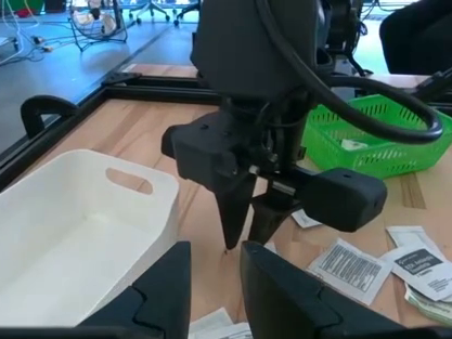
Which side of the white tray seen at [44, 253] do I nudge, right or left, so it ends up farther from the middle of the image?
right
To slide the white tray seen at [44, 253] away from the centre of the photo, which side of it should you push on, left or right?
right
